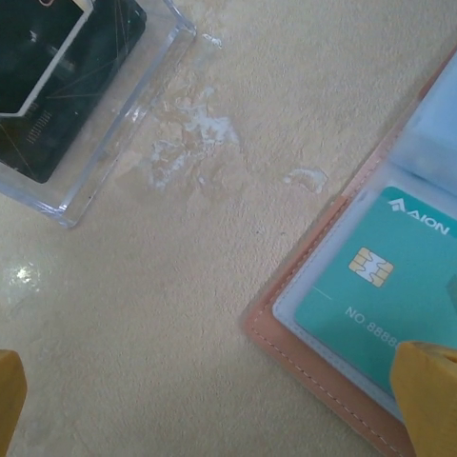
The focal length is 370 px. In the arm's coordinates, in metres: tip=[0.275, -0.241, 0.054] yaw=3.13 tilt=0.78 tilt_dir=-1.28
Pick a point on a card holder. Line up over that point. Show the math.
Card holder: at (290, 346)
Spot straight below the gripper: (234, 354)
Offset right in the image ≈ 0.019 m
Offset up in the image ≈ 0.003 m
Image right, in the arm's axes = (cos(yaw), sin(yaw)) = (cos(3.13), sin(3.13)) = (-1.000, 0.012)
Image up, in the arm's axes = (-sin(yaw), cos(yaw)) = (-0.012, -1.000)
Move = offset right × image right + offset up × image up = 0.019 × (-1.000, 0.012) + 0.003 × (-0.012, -1.000) = (-0.019, -0.003) m
Goal = tip + move = (0.275, -0.241) + (-0.019, -0.003) = (0.256, -0.244) m
Distance to move = √((-0.019)² + (-0.003)²) = 0.019 m
Lined up before moving (within 0.02 m)? 0.019 < 0.02, so yes
